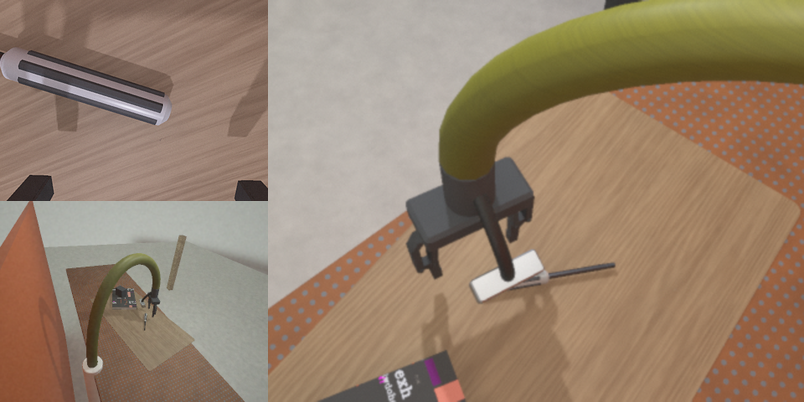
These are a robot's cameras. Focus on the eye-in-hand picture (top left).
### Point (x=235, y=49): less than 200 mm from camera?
Yes

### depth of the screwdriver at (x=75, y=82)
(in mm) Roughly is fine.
78

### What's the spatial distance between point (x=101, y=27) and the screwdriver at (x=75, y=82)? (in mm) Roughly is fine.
29

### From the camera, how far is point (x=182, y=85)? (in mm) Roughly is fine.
93

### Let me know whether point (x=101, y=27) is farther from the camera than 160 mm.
No

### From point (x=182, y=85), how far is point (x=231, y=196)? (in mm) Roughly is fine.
76

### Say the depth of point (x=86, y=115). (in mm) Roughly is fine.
100

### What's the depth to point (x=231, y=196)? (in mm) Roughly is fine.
113

